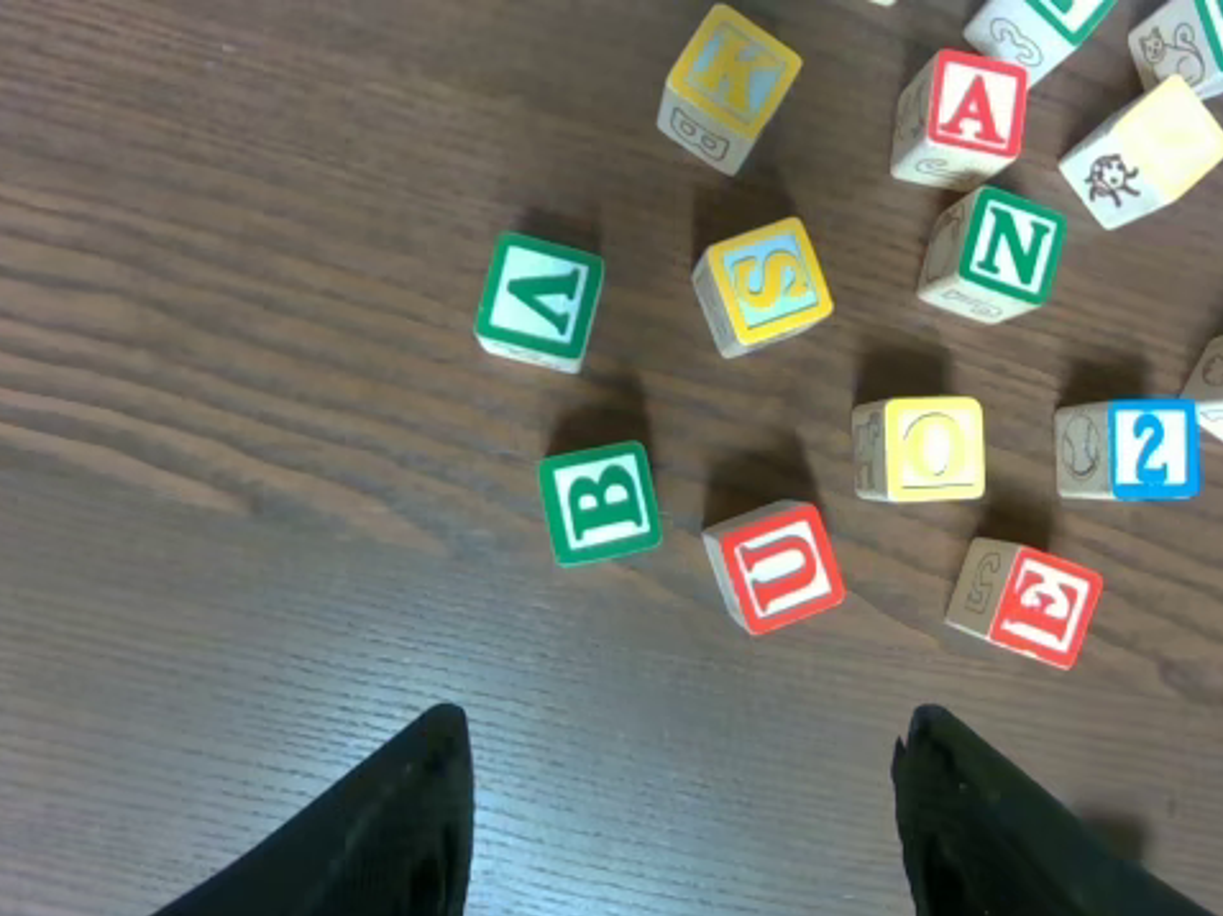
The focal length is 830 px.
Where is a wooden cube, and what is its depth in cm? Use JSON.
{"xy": [733, 75], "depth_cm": 23.5}
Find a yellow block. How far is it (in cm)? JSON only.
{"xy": [1175, 142], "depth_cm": 25.2}
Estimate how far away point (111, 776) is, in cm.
23.9
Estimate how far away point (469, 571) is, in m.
0.253
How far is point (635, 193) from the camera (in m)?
0.261
